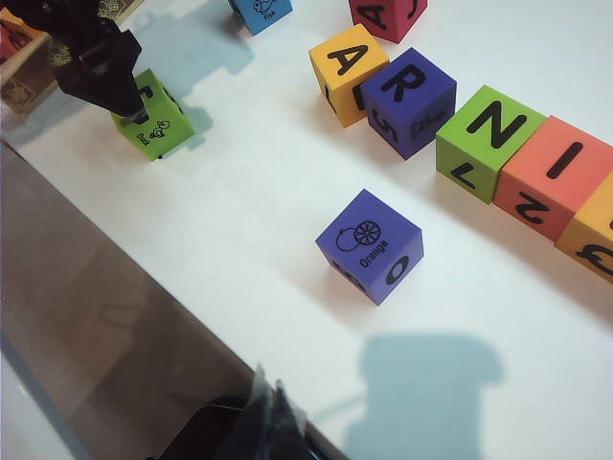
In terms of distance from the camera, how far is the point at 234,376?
1.12m

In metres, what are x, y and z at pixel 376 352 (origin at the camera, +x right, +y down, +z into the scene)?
(0.047, 0.089, 0.314)

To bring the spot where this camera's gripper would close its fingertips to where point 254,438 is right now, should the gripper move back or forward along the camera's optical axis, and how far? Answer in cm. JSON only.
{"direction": "back", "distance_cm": 1.7}

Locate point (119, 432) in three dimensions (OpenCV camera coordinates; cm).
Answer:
(-50.6, 53.6, 115.0)

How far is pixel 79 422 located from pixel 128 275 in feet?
1.36

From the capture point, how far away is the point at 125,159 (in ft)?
1.47

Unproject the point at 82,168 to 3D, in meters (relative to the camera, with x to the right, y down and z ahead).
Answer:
(-0.240, -0.063, 0.459)

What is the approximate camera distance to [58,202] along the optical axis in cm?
150.9

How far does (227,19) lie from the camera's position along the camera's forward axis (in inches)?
19.14

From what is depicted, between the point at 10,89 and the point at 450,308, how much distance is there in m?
0.51

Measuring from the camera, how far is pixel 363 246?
29.1cm

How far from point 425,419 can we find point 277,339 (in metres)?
0.12

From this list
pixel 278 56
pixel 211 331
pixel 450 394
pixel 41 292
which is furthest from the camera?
pixel 41 292

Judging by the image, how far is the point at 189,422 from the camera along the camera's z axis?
3.416 feet

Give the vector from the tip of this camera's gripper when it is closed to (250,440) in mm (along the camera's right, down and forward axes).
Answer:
(-2, 1, -17)

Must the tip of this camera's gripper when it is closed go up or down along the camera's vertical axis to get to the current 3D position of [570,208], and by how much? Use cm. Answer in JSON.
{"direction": "up", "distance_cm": 4.9}

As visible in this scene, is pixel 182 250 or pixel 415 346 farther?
pixel 182 250

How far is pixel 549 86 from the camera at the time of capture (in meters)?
0.35

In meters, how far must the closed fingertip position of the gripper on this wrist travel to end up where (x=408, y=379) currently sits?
0.23

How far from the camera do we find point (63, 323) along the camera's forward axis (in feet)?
4.34

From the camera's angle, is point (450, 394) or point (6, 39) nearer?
point (450, 394)

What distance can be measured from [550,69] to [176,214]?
0.35 metres

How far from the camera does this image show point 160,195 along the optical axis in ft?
1.38

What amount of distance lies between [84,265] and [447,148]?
1353mm

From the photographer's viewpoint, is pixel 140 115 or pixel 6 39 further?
pixel 6 39

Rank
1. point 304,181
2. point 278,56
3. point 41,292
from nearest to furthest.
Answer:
point 304,181
point 278,56
point 41,292

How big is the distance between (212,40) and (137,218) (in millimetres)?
214
